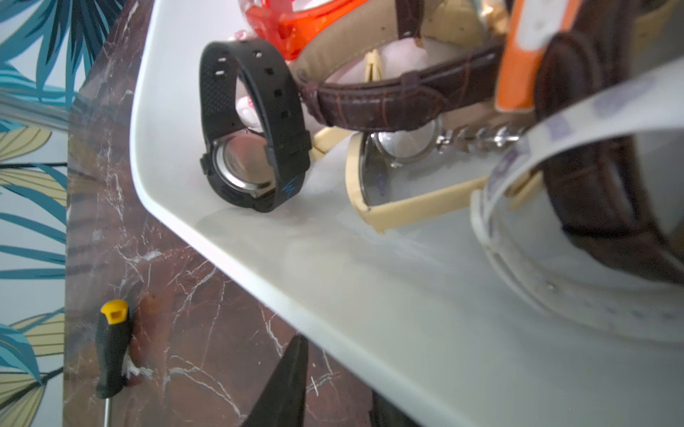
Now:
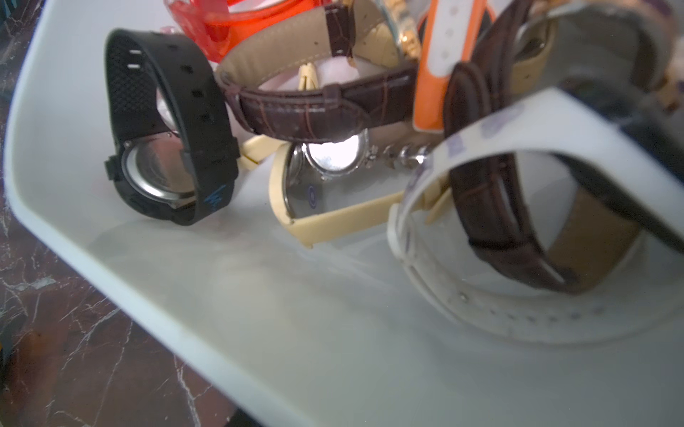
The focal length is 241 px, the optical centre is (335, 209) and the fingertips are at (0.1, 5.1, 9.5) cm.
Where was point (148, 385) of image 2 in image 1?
[242, 335]
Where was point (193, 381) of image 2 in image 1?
[280, 332]
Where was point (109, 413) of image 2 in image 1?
[212, 358]
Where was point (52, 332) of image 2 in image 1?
[163, 294]
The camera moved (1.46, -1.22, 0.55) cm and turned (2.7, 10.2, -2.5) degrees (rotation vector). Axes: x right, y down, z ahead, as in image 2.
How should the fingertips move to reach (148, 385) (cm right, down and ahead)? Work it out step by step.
In image 1: (242, 335)
Lens distortion: small
Corrected for the turn = (242, 335) rotated by (-2.7, -10.2, 2.5) degrees = (178, 357)
Parallax in x = 178 - 148 = 30 px
Pixels from centre = 178 - 335 = -157 px
Depth = (focal length * move right - pixels from centre * move ahead) / parallax = (241 * 1.46 - (-157) * 0.55) / 30 = (351.86 - (-86.35)) / 30 = 438.21 / 30 = 14.6 cm
Right of the camera ≈ -11.4 cm
Down from the camera ≈ 10.0 cm
From the fingertips = (right, down, depth) - fingertips = (-11.4, 10.0, 14.6) - (0.1, 5.1, 9.5) = (-11.5, 4.9, 5.1) cm
If I closed now, would that point be between the fingertips? no
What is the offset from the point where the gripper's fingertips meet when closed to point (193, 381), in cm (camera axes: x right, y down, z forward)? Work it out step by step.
In image 1: (280, 332)
Lens distortion: small
Corrected for the turn = (280, 332) rotated by (-2.7, -10.2, 2.5) degrees = (224, 351)
Parallax in x = 224 - 193 = 31 px
Pixels from centre = 224 - 335 = -111 px
Depth = (focal length * move right - pixels from centre * move ahead) / parallax = (241 * 1.46 - (-111) * 0.55) / 31 = (351.86 - (-61.05)) / 31 = 412.91 / 31 = 13.3 cm
Right of the camera ≈ -7.9 cm
Down from the camera ≈ 8.9 cm
From the fingertips = (right, down, depth) - fingertips = (-7.9, 8.9, 13.3) - (0.1, 5.1, 9.5) = (-8.0, 3.8, 3.8) cm
If I closed now, would that point be between the fingertips? no
